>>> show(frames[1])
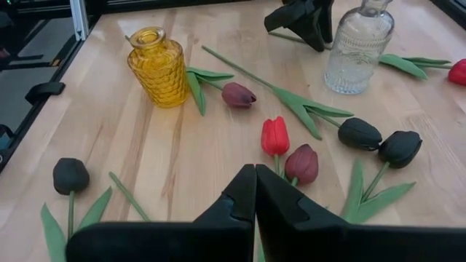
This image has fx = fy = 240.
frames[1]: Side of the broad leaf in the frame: left.
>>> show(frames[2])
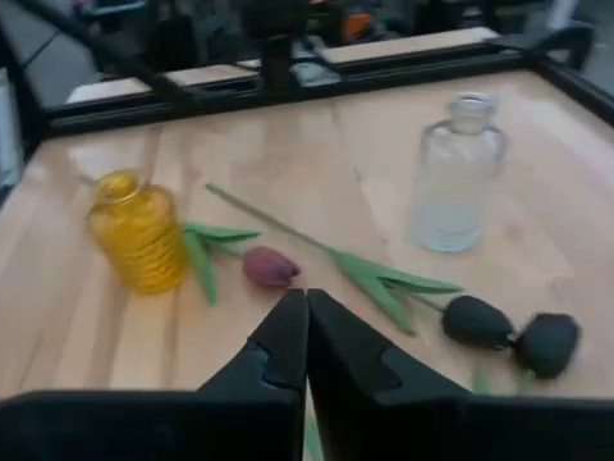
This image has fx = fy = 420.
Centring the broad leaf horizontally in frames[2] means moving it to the right.
